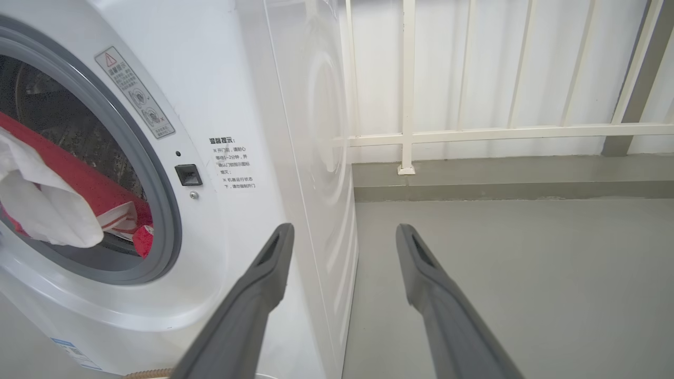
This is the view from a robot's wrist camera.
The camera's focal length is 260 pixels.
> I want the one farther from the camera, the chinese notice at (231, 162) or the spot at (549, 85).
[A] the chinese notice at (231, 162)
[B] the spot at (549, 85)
[B]
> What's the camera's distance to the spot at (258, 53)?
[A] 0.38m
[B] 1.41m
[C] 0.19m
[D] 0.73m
[C]
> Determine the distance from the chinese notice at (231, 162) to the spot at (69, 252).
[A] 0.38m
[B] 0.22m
[A]
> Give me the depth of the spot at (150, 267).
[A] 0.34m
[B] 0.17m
[A]
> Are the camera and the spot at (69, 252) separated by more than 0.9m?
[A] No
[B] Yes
[A]
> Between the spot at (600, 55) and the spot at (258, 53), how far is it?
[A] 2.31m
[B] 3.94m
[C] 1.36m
[C]
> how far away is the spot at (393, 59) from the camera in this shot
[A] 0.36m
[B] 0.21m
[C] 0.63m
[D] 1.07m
[D]
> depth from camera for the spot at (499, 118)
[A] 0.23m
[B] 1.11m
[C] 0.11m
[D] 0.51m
[B]
